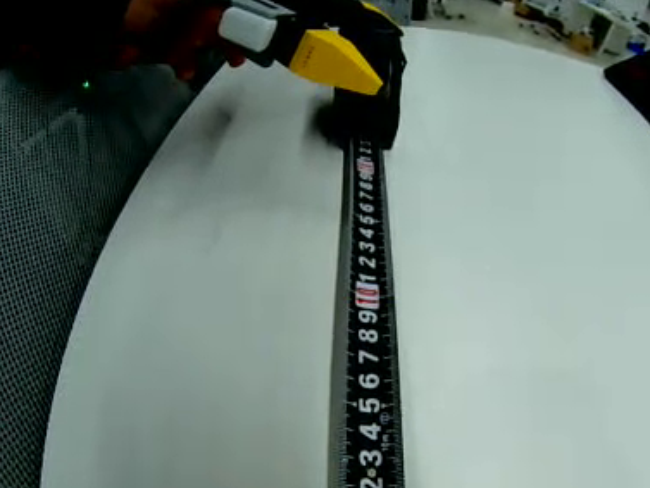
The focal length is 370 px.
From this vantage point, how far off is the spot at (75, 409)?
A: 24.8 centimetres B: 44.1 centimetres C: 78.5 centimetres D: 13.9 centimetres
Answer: D: 13.9 centimetres
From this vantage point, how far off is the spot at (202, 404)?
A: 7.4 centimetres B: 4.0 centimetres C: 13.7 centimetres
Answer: C: 13.7 centimetres
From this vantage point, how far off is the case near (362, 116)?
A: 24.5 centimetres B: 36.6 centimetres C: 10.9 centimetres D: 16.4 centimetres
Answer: A: 24.5 centimetres
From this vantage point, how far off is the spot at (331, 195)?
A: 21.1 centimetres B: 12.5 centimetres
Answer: A: 21.1 centimetres
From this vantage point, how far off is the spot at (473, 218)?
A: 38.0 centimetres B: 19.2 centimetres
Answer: B: 19.2 centimetres
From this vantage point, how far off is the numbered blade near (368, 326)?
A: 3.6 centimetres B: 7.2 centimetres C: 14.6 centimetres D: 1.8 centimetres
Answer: C: 14.6 centimetres
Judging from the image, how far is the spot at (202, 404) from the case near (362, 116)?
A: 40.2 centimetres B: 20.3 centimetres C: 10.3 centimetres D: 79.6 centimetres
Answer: B: 20.3 centimetres
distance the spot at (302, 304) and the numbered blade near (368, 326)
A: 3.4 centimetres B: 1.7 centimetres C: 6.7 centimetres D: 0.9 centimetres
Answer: A: 3.4 centimetres
